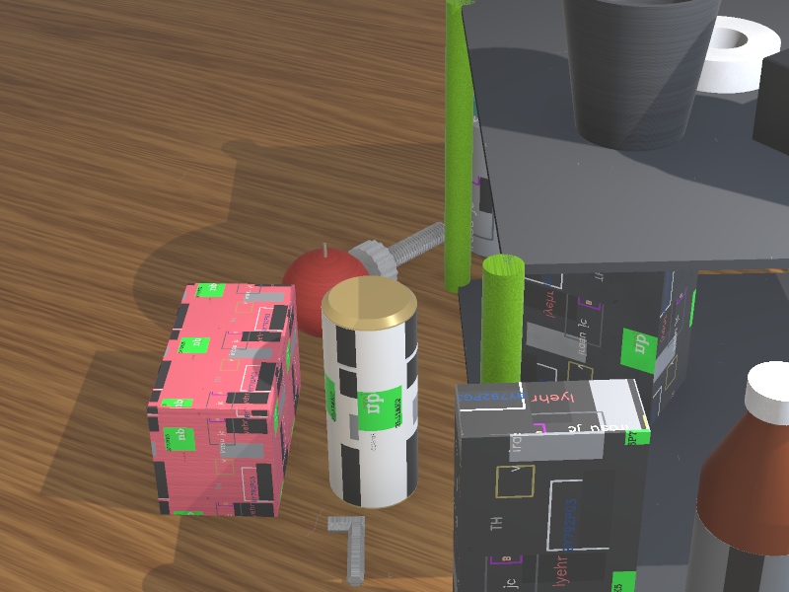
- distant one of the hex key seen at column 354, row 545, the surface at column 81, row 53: surface at column 81, row 53
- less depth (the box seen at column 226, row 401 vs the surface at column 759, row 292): box seen at column 226, row 401
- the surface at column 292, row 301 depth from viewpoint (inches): 35.3
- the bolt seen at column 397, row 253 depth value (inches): 41.2
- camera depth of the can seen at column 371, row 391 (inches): 31.3
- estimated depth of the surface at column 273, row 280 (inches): 41.8
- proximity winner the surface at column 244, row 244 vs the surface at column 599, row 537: surface at column 599, row 537
